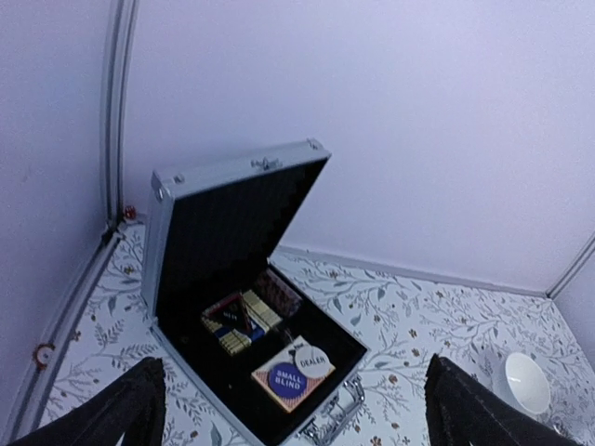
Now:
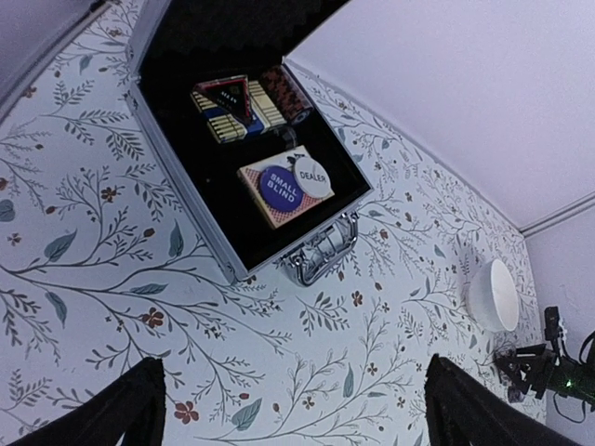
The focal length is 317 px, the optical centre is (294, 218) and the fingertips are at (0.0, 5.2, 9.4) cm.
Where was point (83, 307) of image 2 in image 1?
out of view
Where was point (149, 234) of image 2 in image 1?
[194, 435]
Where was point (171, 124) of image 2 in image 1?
[191, 350]
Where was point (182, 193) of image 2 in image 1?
[212, 402]
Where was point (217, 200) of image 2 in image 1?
[238, 403]
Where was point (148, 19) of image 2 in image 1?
[150, 271]
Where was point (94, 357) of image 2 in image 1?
out of view
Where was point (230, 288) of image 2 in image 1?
out of view
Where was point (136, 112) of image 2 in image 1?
[162, 344]
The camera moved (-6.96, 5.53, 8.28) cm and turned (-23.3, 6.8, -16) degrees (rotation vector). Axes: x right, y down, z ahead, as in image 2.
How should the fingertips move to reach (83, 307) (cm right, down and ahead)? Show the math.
In image 1: out of view, so can't triangulate
Depth by eye ≈ 18.6 cm
Right of the camera ≈ -15.1 cm
Down from the camera ≈ 6.3 cm
Offset = (right, down, depth) - fingertips = (-15.1, 6.3, 18.6) - (0.0, 5.2, 9.4) = (-15.1, 1.1, 9.2) cm
Between the fingers? no
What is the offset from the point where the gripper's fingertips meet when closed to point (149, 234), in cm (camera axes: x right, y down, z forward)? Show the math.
In image 1: (194, 435)
Lens distortion: too large to triangulate
Depth by eye ≈ 23.7 cm
Right of the camera ≈ -11.7 cm
Down from the camera ≈ 1.3 cm
Offset = (right, down, depth) - fingertips = (-11.7, 1.3, 23.7) - (0.0, 5.2, 9.4) = (-11.7, -3.9, 14.3) cm
Between the fingers? no
